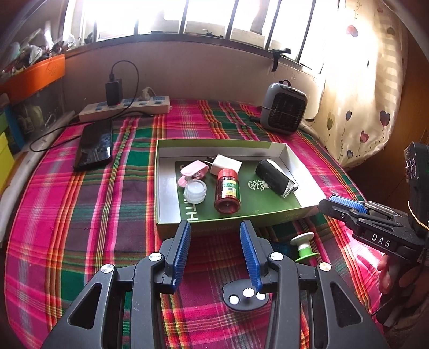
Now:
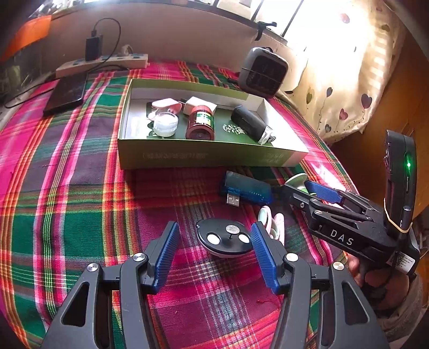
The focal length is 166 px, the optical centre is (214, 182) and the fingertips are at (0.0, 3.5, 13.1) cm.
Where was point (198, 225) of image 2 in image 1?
[223, 288]
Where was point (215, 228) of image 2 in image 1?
[237, 290]
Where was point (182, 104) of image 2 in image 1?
[208, 165]
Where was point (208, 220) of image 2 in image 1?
[233, 282]
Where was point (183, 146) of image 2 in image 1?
[213, 224]
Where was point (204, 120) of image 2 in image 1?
[230, 191]
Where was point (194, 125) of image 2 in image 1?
[221, 197]
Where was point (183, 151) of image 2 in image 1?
[213, 226]
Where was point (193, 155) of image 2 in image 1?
[222, 228]
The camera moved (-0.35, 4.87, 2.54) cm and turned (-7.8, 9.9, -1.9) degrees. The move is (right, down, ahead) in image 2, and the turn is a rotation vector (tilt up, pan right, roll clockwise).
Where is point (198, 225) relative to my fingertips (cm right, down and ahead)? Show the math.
Match in image 1: (223, 288)
Lens distortion: too large to triangulate
Depth by eye ~ 12.1 cm
Right of the camera = (x - centre x) * depth / focal length = (198 - 214) * 12.1 / 166 = -1.2 cm
Down from the camera = (y - centre y) * depth / focal length = (225 - 182) * 12.1 / 166 = 3.1 cm
Offset = (right, down, depth) - fingertips = (-1.2, 3.1, 12.1) - (0.0, 3.5, 13.1) = (-1.2, -0.4, -1.0) cm
Would the fingertips close on that exact spot? yes
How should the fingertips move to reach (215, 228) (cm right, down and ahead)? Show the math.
Match in image 1: (237, 290)
Lens distortion: too large to triangulate
Depth by eye ~ 12.0 cm
Right of the camera ~ 0.1 cm
Down from the camera ~ 3.5 cm
Offset = (right, down, depth) - fingertips = (0.1, 3.5, 12.0) - (0.0, 3.5, 13.1) = (0.1, 0.0, -1.1) cm
Would the fingertips close on that exact spot? yes
